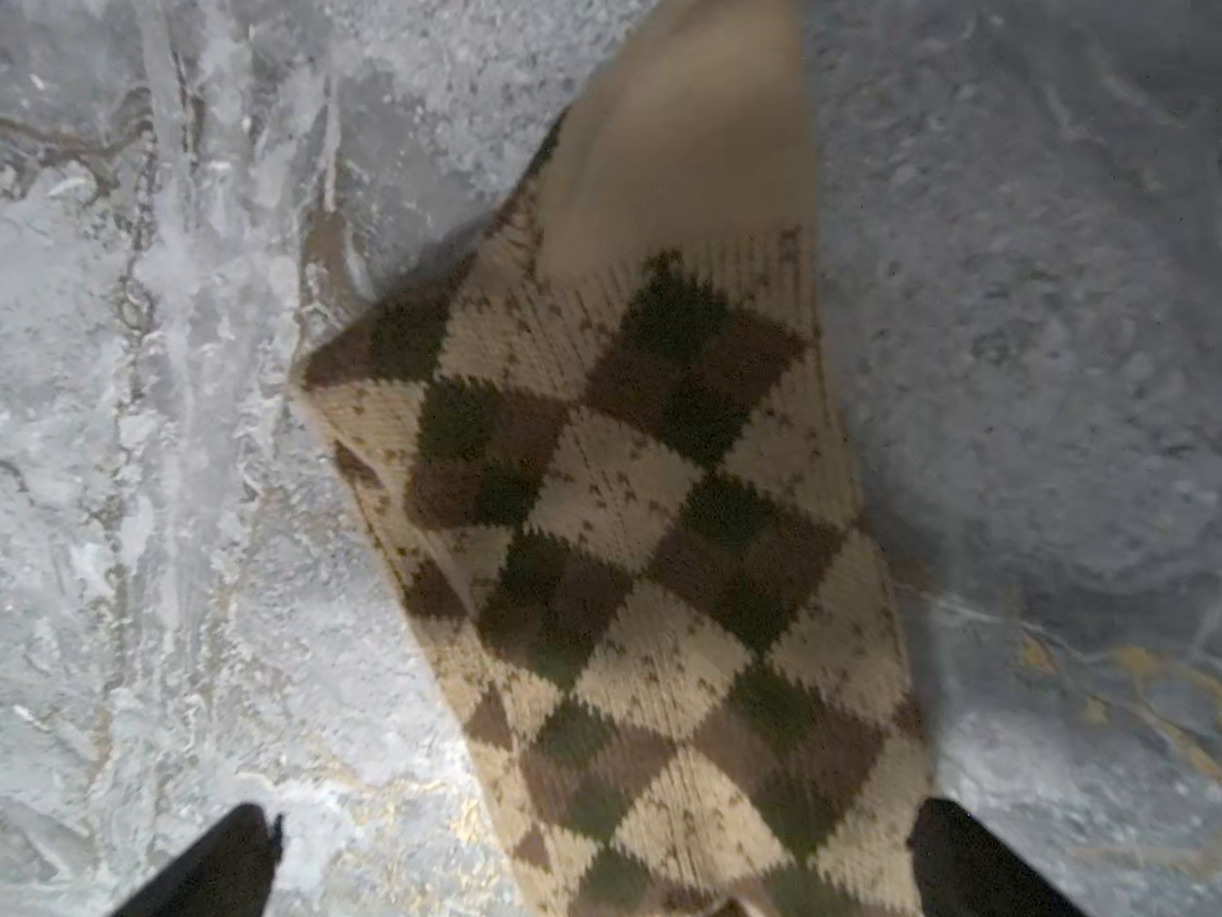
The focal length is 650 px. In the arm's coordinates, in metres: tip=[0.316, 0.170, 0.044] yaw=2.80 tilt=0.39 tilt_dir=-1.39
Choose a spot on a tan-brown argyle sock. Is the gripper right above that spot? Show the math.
Tan-brown argyle sock: at (575, 415)
Where the gripper would land: (636, 750)
Error right in the picture ≈ -0.011 m
Error up in the picture ≈ 0.058 m
Picture right, in the arm's axes = (cos(yaw), sin(yaw)) = (cos(2.80), sin(2.80)) = (-0.942, 0.335)
Picture up, in the arm's axes = (-sin(yaw), cos(yaw)) = (-0.335, -0.942)
Move = error right × picture right + error up × picture up = -0.011 × (-0.942, 0.335) + 0.058 × (-0.335, -0.942) = (-0.009, -0.058) m
New position = tip + move = (0.316, 0.170) + (-0.009, -0.058) = (0.307, 0.112) m
Distance to move = √((-0.009)² + (-0.058)²) = 0.059 m
Lined up (within 0.02 m)? 0.059 ≥ 0.02, so no
